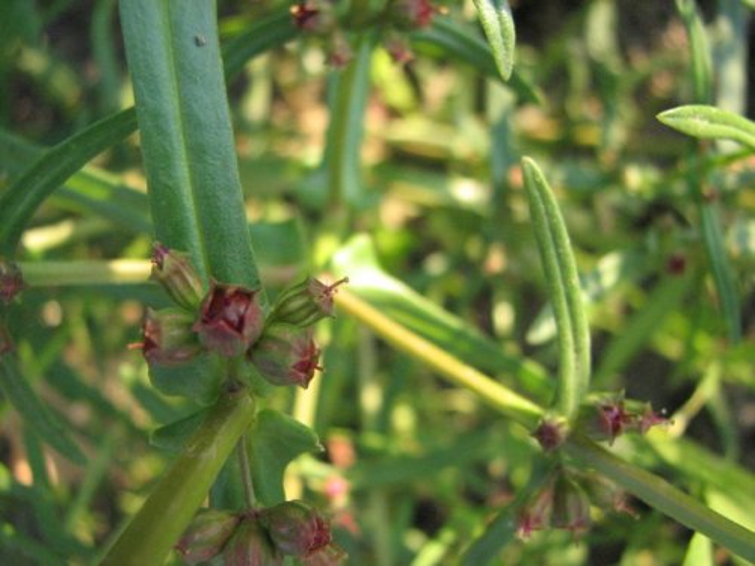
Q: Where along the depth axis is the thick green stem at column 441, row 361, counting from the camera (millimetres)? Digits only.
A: 118
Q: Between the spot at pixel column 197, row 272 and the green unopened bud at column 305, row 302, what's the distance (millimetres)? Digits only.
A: 8
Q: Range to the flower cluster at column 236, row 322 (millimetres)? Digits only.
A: 96
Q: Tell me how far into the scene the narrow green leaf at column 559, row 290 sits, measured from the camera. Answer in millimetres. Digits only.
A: 110
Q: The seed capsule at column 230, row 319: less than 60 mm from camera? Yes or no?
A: No
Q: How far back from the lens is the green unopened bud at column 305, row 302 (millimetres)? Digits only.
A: 100
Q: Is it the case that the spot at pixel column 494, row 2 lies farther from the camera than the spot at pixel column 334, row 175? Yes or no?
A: No
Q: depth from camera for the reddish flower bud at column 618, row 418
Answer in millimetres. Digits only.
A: 108
